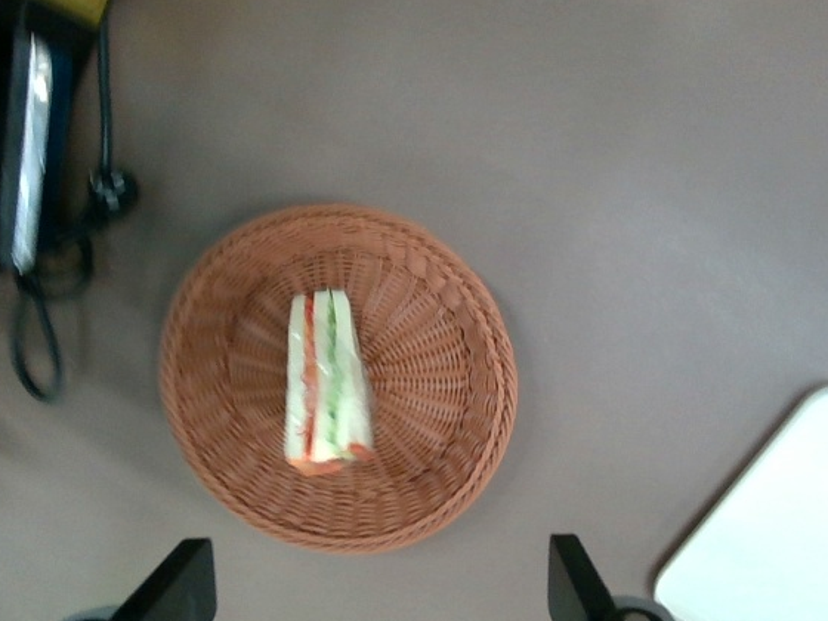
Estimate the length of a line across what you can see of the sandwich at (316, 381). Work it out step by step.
Actual size: about 6.0 cm
Opposite edges: (288, 384), (366, 378)
Size in the image = sqrt((366 - 288)^2 + (384 - 378)^2) = 78 px
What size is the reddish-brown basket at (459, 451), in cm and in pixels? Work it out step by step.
Actual size: about 29.5 cm
Opposite edges: (161, 378), (516, 378)
Size in the image = 516 - 161 = 355 px
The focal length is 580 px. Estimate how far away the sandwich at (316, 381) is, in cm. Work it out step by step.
Distance from the camera = focal length * actual size / size in the image = 580 * 6.0 / 78 = 44.6 cm
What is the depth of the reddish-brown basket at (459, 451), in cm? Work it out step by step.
Distance from the camera = focal length * actual size / size in the image = 580 * 29.5 / 355 = 48.2 cm
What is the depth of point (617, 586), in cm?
54.6
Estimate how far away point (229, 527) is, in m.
0.560
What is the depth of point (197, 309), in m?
0.469
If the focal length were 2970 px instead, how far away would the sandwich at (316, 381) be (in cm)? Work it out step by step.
Distance from the camera = focal length * actual size / size in the image = 2970 * 6.0 / 78 = 228.5 cm
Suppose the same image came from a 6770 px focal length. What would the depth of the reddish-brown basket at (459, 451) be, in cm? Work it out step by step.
Distance from the camera = focal length * actual size / size in the image = 6770 * 29.5 / 355 = 562.6 cm
